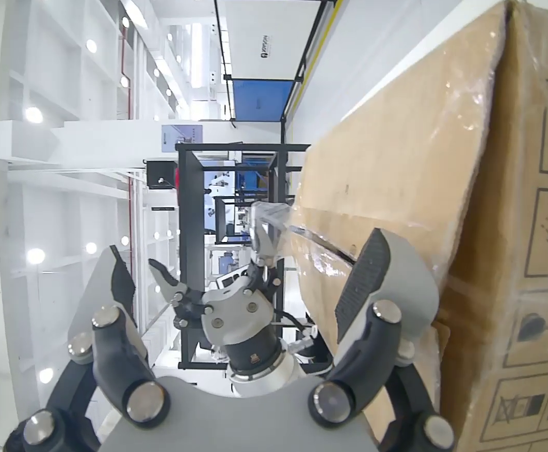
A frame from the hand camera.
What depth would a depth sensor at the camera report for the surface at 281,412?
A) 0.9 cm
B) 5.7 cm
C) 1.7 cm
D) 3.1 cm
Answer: B)
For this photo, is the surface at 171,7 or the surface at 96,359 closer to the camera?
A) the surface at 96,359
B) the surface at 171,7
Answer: A)
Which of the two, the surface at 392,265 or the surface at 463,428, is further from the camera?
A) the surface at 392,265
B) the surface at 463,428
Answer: B)
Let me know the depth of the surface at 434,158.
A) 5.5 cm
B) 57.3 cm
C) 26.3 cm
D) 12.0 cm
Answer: D)
